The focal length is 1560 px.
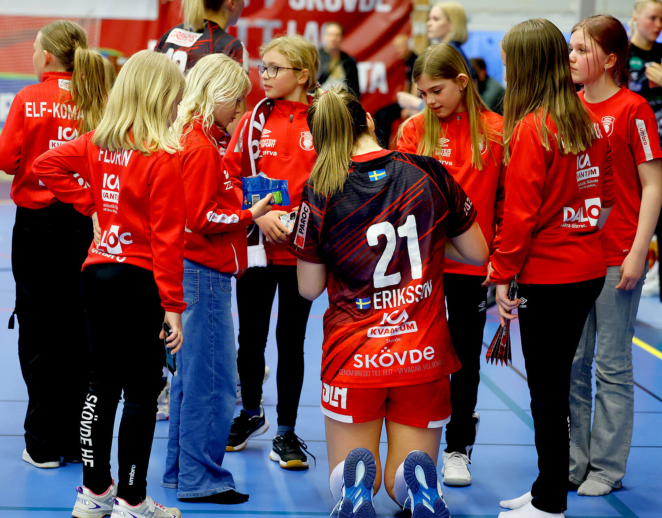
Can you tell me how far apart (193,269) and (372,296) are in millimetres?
793

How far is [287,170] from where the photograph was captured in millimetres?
6747

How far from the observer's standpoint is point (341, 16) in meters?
22.3

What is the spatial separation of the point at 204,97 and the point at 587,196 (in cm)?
148

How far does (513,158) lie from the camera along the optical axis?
5445mm

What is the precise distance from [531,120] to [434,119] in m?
1.20

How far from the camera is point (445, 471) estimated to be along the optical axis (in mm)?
6631

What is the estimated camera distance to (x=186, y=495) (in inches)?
238

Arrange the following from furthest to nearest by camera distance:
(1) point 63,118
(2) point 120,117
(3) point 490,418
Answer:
(3) point 490,418, (1) point 63,118, (2) point 120,117

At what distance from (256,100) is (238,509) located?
16519 millimetres

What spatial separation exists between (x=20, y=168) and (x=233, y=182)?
35.4 inches

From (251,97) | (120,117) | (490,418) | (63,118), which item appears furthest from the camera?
(251,97)

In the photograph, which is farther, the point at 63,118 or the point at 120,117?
the point at 63,118

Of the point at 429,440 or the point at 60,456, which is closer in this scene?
the point at 429,440

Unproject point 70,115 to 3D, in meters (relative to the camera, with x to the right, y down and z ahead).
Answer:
(-1.08, -0.60, 6.49)

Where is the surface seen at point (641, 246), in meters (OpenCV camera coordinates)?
(1.23, -0.05, 6.18)

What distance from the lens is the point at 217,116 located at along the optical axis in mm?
5941

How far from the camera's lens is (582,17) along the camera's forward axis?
12.8 m

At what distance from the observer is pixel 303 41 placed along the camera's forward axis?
6886 mm

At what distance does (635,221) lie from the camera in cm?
636

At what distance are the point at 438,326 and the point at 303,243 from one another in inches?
22.0

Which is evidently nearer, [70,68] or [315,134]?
[315,134]

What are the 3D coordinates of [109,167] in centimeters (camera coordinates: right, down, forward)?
(-75, -31, 528)
